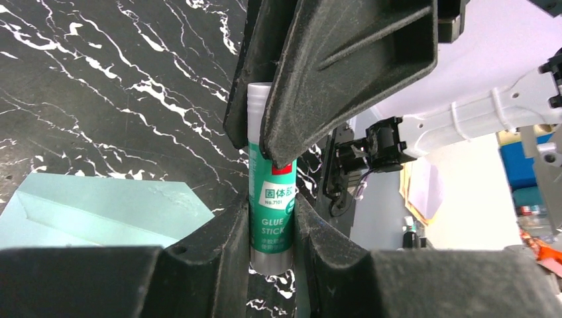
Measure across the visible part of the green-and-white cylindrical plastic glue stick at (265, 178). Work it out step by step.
Actual span ≈ 1.9 cm
Edges: (249, 179), (295, 178)
Span in the image = √((295 - 249)² + (179 - 178)²) = 46 px
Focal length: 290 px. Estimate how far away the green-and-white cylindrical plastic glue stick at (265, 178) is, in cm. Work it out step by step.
Depth = focal length · actual span / span in the image = 290 · 1.9 / 46 = 12.0 cm
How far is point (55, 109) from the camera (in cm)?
24.2
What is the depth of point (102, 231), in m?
0.248
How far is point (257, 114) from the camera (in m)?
0.105
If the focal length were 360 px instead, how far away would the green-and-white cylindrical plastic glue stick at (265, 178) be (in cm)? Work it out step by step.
Depth = focal length · actual span / span in the image = 360 · 1.9 / 46 = 14.9 cm
